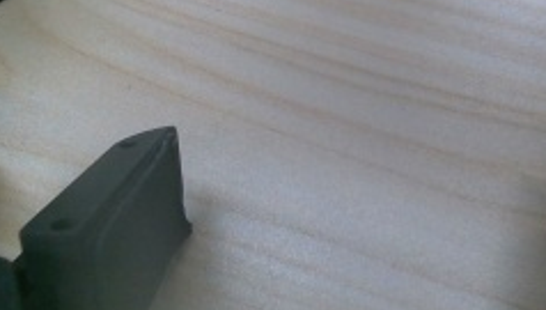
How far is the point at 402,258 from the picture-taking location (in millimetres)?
100

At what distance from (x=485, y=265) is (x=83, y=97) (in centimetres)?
9.9

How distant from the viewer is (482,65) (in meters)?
0.118

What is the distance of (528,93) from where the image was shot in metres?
0.114

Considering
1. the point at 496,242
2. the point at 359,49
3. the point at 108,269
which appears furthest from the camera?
the point at 359,49

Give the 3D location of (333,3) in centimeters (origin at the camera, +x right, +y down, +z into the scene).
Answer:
(1.6, -4.1, 13.1)

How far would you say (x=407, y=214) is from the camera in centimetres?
10.4

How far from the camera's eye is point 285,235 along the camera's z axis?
105 mm

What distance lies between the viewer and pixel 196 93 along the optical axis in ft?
0.400

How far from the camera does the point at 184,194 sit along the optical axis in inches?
4.36

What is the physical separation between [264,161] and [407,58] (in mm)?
44

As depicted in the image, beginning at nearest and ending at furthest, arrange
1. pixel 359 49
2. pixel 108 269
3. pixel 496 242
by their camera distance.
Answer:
pixel 108 269 → pixel 496 242 → pixel 359 49

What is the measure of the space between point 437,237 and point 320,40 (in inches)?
2.24

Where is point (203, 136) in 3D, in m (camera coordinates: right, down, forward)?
(-0.016, -0.004, 0.117)

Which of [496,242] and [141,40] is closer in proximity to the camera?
[496,242]

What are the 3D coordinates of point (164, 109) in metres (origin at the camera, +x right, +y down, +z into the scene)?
(-0.025, -0.011, 0.121)

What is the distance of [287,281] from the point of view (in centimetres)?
10.0

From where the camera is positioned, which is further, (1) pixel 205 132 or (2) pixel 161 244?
(1) pixel 205 132

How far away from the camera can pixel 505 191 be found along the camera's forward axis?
0.341ft

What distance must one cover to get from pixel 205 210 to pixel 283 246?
19 mm

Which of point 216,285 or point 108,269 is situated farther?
point 216,285

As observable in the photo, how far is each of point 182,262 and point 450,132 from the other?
0.213 feet

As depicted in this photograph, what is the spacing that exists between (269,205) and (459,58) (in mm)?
60
